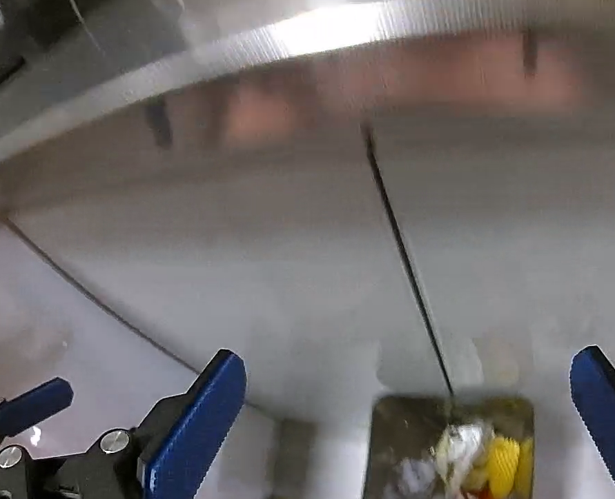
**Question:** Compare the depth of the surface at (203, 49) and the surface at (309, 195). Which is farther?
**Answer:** The surface at (309, 195)

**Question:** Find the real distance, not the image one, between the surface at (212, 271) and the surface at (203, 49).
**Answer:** 198 mm

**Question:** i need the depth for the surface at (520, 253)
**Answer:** 214 mm

